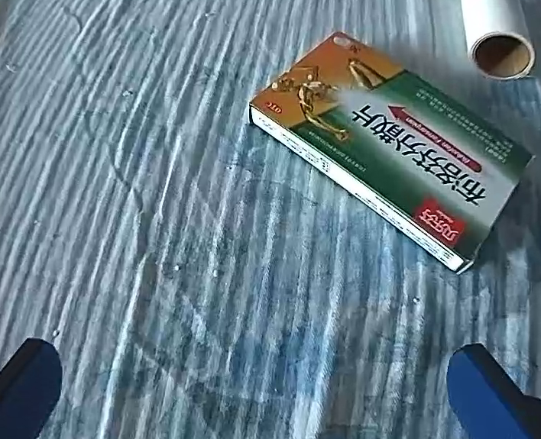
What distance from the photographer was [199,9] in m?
0.32

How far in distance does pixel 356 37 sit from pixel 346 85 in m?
0.07

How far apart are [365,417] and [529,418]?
12.8 cm

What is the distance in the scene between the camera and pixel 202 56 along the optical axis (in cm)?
29.6

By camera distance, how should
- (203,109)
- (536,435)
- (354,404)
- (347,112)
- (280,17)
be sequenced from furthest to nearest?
(280,17), (203,109), (347,112), (354,404), (536,435)

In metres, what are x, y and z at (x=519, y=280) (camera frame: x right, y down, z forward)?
(0.132, 0.033, 0.224)

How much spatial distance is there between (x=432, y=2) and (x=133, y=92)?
23.8 centimetres

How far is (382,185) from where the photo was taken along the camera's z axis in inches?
8.98

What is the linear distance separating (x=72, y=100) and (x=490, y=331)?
0.28 meters

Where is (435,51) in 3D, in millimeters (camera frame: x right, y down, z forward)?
(117, -117, 300)

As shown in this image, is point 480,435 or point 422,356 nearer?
point 480,435

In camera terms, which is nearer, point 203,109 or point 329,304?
point 329,304

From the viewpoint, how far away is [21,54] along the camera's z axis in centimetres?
30.6

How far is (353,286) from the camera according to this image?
0.23m

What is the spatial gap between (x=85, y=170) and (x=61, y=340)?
0.10m

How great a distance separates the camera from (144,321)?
21.7cm

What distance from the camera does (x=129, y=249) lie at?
234 mm

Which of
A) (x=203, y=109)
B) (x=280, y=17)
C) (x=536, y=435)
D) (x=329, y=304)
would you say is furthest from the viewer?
(x=280, y=17)

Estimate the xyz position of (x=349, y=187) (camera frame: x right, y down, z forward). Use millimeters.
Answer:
(41, -16, 240)

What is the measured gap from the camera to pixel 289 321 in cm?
21.8

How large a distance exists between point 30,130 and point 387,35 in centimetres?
25.1

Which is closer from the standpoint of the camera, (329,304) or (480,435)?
(480,435)

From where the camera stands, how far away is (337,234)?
238 mm
